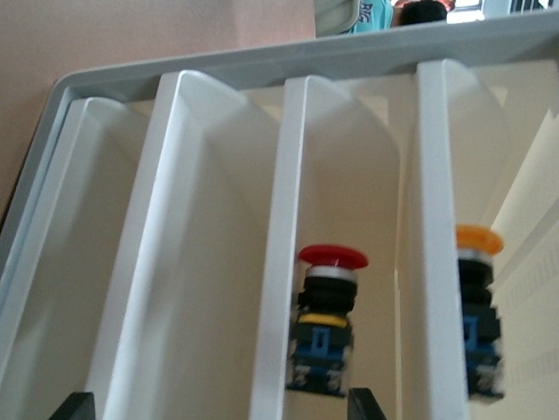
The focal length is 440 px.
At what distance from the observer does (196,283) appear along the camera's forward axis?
0.26 metres

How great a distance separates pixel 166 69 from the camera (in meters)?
0.25

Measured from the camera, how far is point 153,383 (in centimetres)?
20.7

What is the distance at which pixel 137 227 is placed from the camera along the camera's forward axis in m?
0.20

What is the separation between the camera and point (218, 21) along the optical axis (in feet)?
1.81

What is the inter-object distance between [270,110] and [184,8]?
0.26m

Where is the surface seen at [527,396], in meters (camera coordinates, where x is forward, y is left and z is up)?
(0.258, -0.143, -0.108)

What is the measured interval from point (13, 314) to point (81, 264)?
50 millimetres

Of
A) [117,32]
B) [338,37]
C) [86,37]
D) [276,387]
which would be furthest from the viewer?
[117,32]

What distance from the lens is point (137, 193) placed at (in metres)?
0.21

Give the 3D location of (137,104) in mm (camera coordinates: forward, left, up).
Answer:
(268, 86, 64)

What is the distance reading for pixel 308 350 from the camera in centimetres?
21.9

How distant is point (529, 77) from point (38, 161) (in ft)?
0.86

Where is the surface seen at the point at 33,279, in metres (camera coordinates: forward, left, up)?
(0.215, 0.125, -0.035)

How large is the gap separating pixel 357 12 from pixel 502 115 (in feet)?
5.60

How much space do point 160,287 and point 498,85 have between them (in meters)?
0.20

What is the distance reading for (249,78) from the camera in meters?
0.25

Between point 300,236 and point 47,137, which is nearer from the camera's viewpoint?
point 300,236

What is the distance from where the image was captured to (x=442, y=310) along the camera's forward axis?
0.17m

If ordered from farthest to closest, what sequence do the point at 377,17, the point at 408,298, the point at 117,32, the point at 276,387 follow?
1. the point at 377,17
2. the point at 117,32
3. the point at 408,298
4. the point at 276,387

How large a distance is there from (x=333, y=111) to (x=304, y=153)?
0.05 metres

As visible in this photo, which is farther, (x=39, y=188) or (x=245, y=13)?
(x=245, y=13)

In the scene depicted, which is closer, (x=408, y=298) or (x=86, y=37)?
(x=408, y=298)
